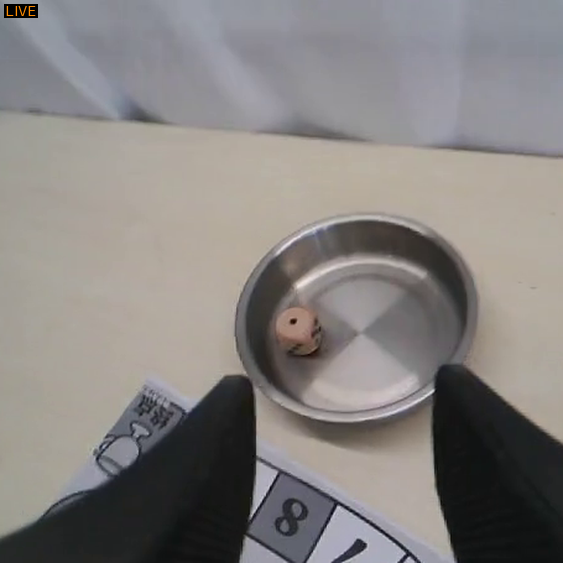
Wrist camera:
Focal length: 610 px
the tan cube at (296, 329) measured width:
3.5 centimetres
